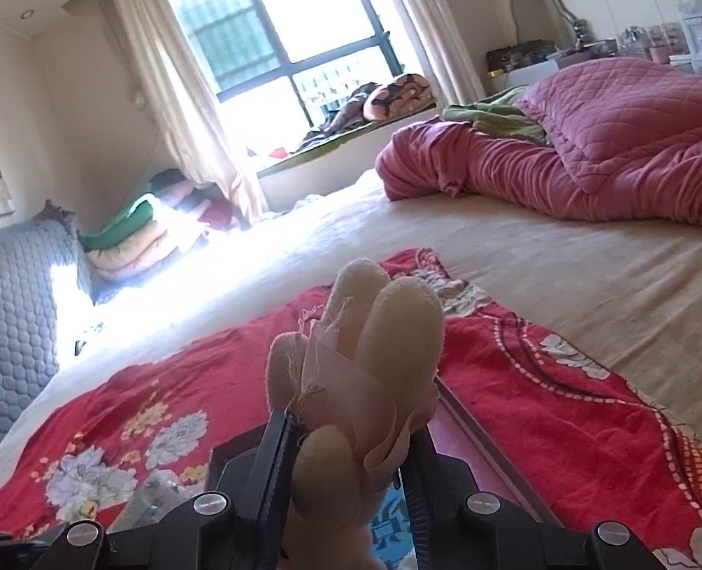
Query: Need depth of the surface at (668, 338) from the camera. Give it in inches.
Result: 11.8 in
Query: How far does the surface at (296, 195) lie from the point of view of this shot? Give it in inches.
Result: 118.3 in
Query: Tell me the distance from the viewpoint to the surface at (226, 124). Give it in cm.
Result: 261.4 cm
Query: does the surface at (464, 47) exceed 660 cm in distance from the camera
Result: no
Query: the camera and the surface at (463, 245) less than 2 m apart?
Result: yes
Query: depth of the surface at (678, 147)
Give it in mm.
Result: 478 mm
